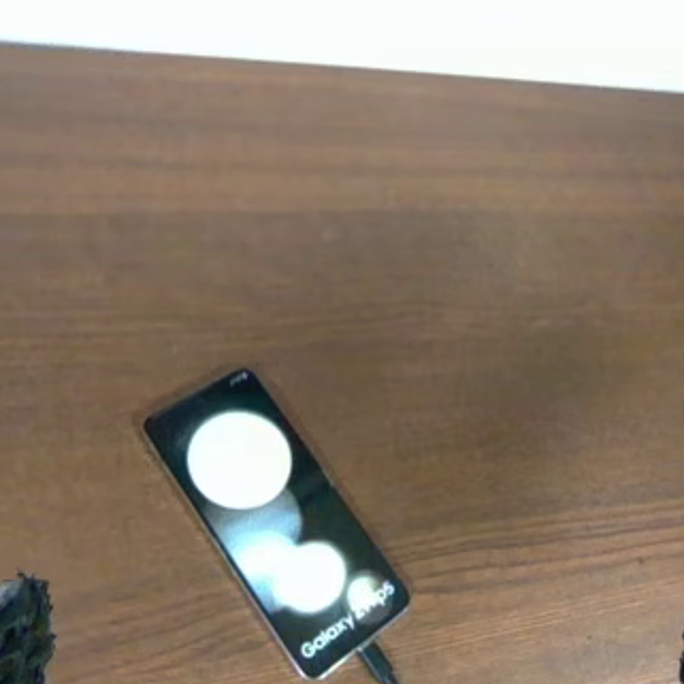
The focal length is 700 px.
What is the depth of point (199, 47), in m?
0.512
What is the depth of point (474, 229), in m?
0.518
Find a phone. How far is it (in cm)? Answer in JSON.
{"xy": [322, 584], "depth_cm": 36.6}
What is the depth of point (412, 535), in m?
0.397
